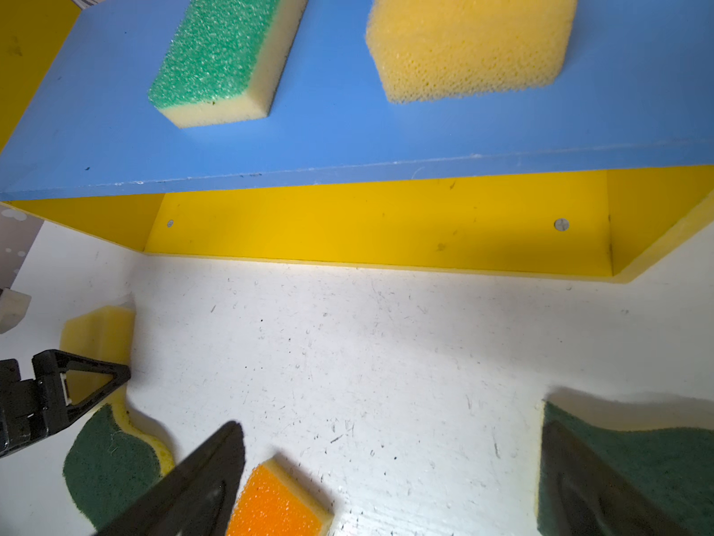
Operator: In a left-right flipped copy of this picture, which side would the coarse green-topped sponge near (223,64) be on relative to the yellow sponge near (446,47), right or left? Answer in JSON.
Robot: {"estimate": "right"}
Operator: If the frame were rotated by one half-turn, where would the yellow sponge near (446,47) sit relative to the orange-topped sponge near (276,508), right or left? Answer in JSON.
Robot: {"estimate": "left"}
Operator: Which side of the frame, left or right, holds the blue board near (654,97)? Answer in JSON.
Robot: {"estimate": "right"}
Operator: Would the coarse green-topped sponge near (223,64) have a smaller row number than the orange-topped sponge near (276,508) in an image array where row 0 is the top? Answer in JSON.
Robot: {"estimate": "yes"}
Operator: Gust hitting the blue board near (654,97) on its centre-facing side: would it move right or left in the photo? Answer in JSON.
Robot: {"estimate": "right"}
Operator: After turning this image 90 degrees to the left, is the coarse green-topped sponge near (223,64) in the bottom or top half? Answer in JSON.
Robot: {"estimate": "bottom"}
